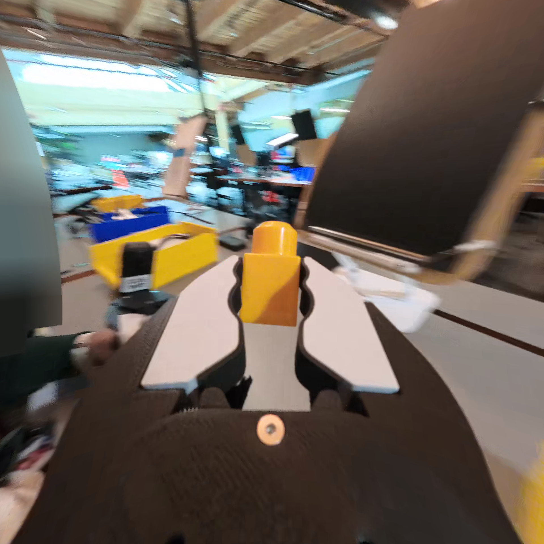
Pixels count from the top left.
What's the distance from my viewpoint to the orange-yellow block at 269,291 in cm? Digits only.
12.3
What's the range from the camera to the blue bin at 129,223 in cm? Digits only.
87.7
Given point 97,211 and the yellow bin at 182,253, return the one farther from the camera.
point 97,211
